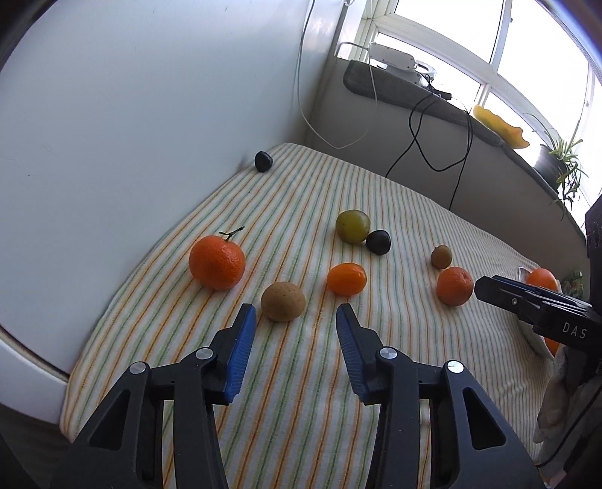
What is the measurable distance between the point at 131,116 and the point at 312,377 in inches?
7.27

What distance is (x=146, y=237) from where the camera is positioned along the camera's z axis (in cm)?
15.1

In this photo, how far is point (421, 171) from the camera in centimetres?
48.8

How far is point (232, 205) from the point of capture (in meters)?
0.217

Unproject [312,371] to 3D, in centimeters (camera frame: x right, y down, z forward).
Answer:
(0.9, 7.1, 12.4)

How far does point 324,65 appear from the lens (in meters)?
0.395

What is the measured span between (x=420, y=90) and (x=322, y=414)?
592 mm

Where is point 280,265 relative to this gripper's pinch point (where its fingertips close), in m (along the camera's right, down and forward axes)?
(-0.012, -0.024, 0.047)

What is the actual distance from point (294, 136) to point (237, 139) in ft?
0.734

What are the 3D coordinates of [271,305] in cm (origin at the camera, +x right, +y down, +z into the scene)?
(-1.5, 3.2, 13.6)

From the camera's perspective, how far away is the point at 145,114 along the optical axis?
0.100 m

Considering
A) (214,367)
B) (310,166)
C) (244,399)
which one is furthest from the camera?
(310,166)

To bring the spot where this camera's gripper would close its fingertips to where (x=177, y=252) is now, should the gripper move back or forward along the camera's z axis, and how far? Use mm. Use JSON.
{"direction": "forward", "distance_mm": 32}

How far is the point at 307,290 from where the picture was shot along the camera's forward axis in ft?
0.551

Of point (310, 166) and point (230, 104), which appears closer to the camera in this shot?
point (230, 104)

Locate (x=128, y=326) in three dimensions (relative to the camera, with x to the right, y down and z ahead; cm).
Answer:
(-10.5, 4.7, 11.2)

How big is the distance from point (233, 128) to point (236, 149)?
0.032 meters

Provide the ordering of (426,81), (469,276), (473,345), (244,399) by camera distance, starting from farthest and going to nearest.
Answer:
(426,81)
(469,276)
(473,345)
(244,399)

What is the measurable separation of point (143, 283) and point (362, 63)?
0.573m

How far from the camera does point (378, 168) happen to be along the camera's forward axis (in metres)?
0.513

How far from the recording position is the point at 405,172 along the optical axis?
502mm

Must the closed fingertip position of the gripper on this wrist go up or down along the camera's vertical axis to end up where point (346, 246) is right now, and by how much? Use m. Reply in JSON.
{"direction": "up", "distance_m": 0.040}

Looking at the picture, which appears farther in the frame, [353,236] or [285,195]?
[285,195]

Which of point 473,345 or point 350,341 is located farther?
point 473,345

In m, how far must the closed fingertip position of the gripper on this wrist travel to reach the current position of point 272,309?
0.015

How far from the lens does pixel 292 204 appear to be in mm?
241

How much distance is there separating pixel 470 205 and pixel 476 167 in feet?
0.380
